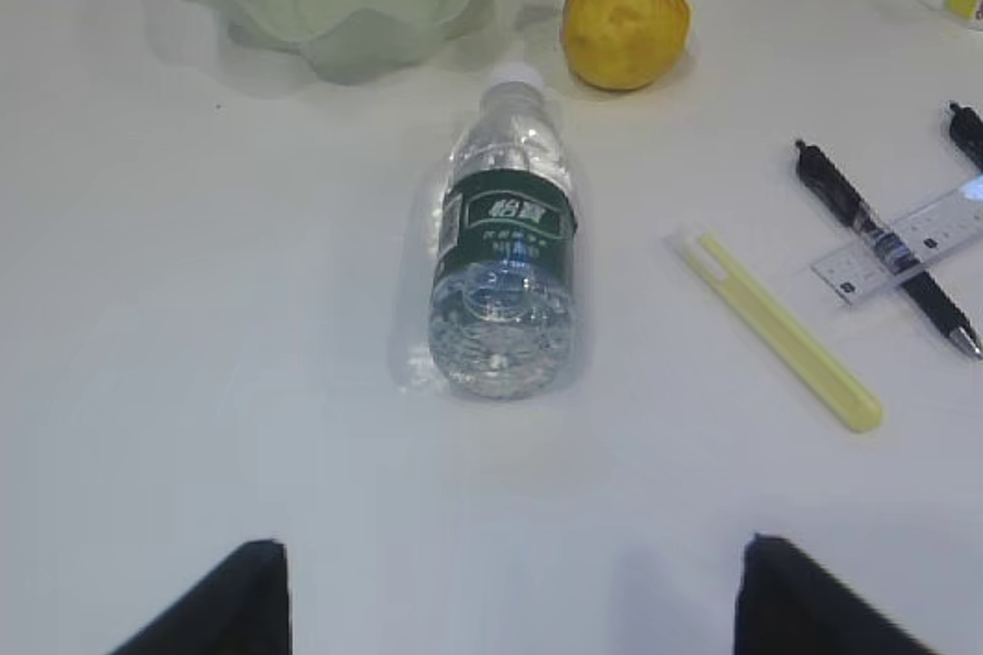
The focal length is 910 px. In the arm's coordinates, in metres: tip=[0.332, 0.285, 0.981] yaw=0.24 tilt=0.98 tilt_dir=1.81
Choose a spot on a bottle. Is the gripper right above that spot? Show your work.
Bottle: pixel (500, 321)
Where the gripper would land: below the picture
Gap right in the picture ≈ 0.000 m
Gap up in the picture ≈ 0.173 m
Picture right, in the arm's axes = (cos(yaw), sin(yaw)) = (cos(0.24), sin(0.24)) = (0.971, 0.238)
Picture up, in the arm's axes = (-sin(yaw), cos(yaw)) = (-0.238, 0.971)
Move = gap right × picture right + gap up × picture up = 0.000 × (0.971, 0.238) + 0.173 × (-0.238, 0.971) = (-0.041, 0.168) m
Goal = tip + move = (0.332, 0.285) + (-0.041, 0.168) = (0.291, 0.453) m
Distance to move = √((-0.041)² + 0.168²) = 0.173 m
Lined up (within 0.02 m)? 0.173 ≥ 0.02, so no
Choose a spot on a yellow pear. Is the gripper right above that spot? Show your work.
Yellow pear: pixel (628, 15)
Where the gripper would land: below the picture
Gap right in the picture ≈ 0.064 m
Gap up in the picture ≈ 0.370 m
Picture right, in the arm's axes = (cos(yaw), sin(yaw)) = (cos(0.24), sin(0.24)) = (0.971, 0.238)
Picture up, in the arm's axes = (-sin(yaw), cos(yaw)) = (-0.238, 0.971)
Move = gap right × picture right + gap up × picture up = 0.064 × (0.971, 0.238) + 0.370 × (-0.238, 0.971) = (-0.026, 0.375) m
Goal = tip + move = (0.332, 0.285) + (-0.026, 0.375) = (0.306, 0.660) m
Distance to move = √((-0.026)² + 0.375²) = 0.376 m
Lined up (within 0.02 m)? 0.376 ≥ 0.02, so no
